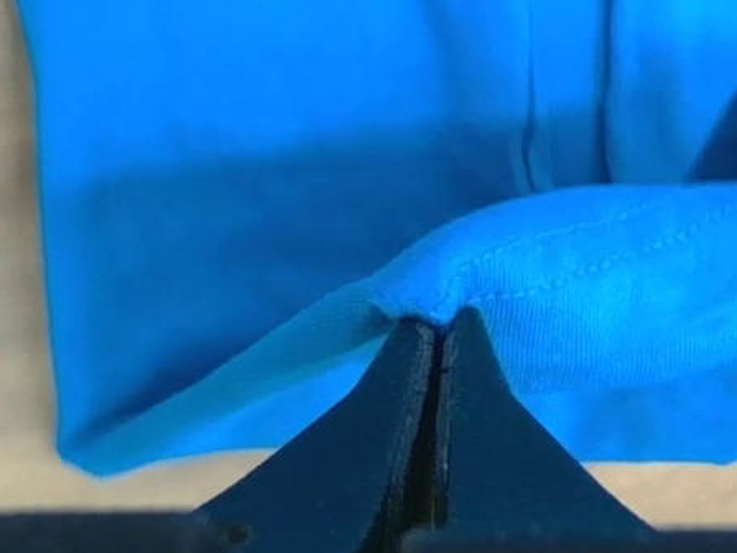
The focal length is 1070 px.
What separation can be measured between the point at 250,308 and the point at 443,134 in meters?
0.061

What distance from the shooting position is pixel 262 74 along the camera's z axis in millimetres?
228

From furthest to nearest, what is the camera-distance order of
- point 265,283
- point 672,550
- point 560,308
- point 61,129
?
point 265,283 > point 61,129 > point 560,308 > point 672,550

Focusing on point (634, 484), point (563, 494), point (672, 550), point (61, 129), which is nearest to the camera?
point (672, 550)

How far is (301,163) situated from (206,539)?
20.2cm

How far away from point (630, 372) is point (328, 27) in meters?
0.111

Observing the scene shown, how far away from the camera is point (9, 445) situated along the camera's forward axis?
9.26 inches

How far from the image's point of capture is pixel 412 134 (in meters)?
0.250

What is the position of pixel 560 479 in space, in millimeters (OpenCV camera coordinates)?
(16, 16, 87)

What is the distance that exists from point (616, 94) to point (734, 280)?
117 millimetres

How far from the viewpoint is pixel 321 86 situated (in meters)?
0.235

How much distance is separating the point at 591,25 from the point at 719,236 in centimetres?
11.7

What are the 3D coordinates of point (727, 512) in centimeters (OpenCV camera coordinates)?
(12.2, 8.0, 35.6)

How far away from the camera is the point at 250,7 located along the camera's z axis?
223mm

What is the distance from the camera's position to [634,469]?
1.073 ft

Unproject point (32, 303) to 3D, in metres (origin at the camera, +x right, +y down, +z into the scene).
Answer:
(-0.068, 0.005, 0.228)

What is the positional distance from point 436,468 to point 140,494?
6.86 inches

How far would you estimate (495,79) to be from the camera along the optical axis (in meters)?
0.254

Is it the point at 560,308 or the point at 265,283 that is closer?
the point at 560,308

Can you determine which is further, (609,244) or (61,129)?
(61,129)

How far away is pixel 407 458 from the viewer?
0.307 ft

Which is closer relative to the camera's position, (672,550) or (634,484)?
(672,550)

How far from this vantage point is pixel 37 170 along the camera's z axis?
218mm
